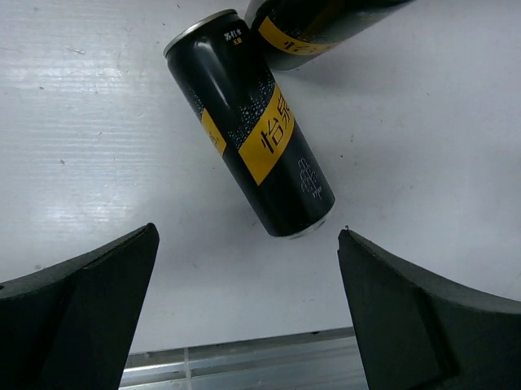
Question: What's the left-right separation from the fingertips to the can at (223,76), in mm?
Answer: left by 16 mm

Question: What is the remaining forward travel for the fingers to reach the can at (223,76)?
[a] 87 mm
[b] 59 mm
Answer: [a]

